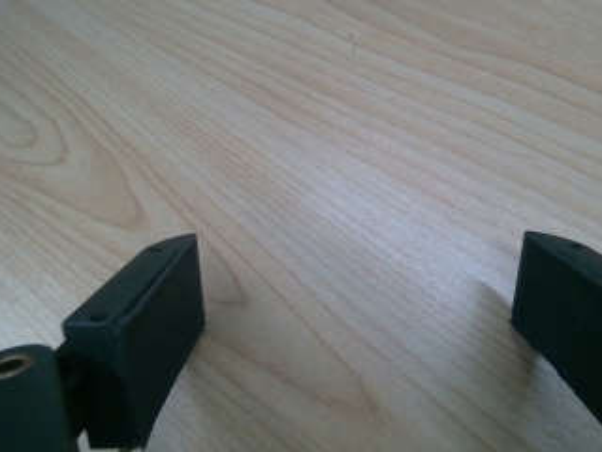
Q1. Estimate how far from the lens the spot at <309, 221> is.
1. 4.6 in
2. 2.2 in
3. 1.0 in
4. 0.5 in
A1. 1

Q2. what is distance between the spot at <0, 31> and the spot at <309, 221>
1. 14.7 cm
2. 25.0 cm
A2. 1

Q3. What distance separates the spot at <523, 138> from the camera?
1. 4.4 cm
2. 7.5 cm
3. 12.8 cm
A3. 3

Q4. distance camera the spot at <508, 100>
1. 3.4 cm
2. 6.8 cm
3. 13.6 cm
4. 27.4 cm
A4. 3

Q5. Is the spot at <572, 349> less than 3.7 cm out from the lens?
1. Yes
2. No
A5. 2

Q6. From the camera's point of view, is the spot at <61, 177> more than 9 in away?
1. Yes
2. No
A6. 2

